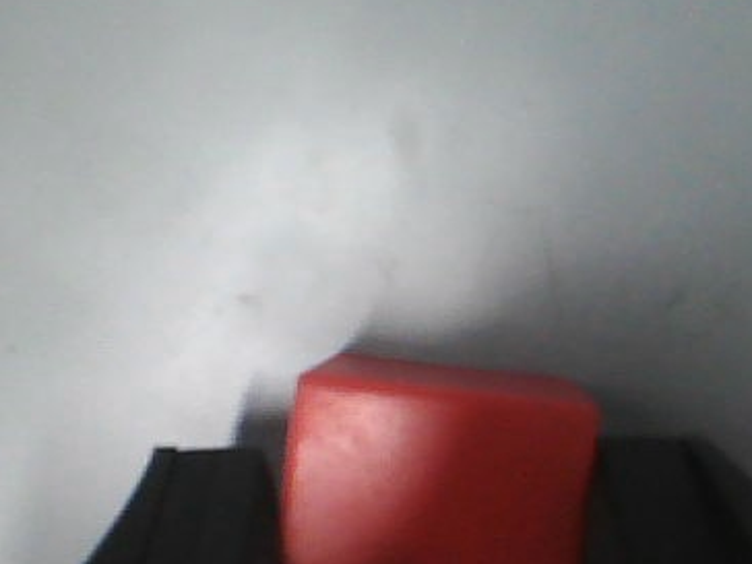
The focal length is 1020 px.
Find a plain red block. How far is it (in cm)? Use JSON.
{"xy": [434, 496], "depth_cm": 10.6}
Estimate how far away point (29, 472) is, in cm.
15.7
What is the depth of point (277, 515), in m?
0.111
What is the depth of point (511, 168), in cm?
15.9
